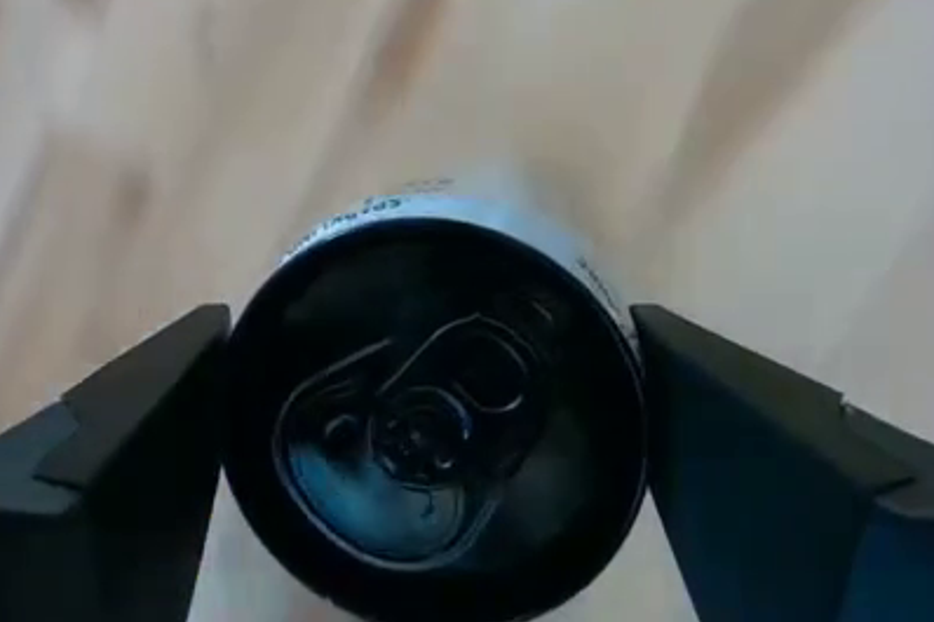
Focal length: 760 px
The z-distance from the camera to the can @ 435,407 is 9.2 cm.
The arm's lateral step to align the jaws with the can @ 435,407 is 0.2 cm to the left.
